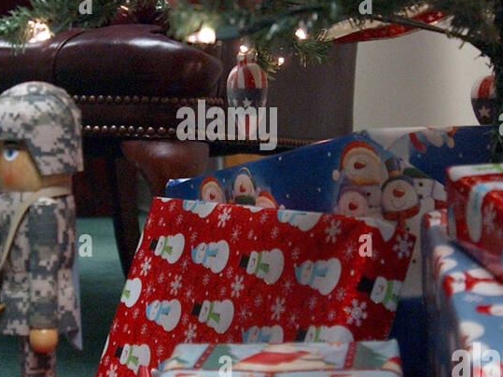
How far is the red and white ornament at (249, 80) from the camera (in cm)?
142.2
